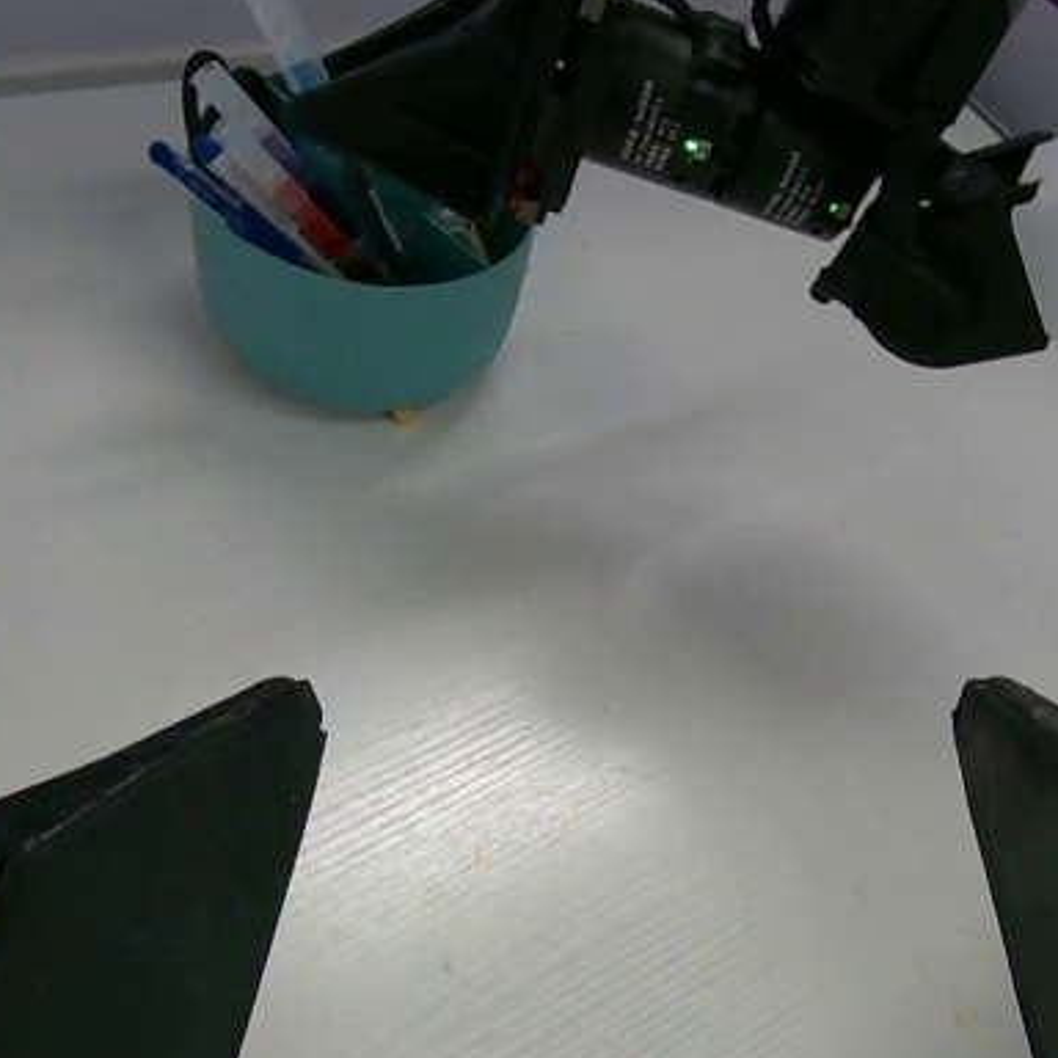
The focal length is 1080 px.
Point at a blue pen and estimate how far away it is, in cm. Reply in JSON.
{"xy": [194, 180], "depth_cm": 39.3}
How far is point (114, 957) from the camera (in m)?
0.10
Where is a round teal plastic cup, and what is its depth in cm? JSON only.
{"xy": [348, 345], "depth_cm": 44.6}
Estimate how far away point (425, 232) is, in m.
0.46
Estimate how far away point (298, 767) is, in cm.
14.3
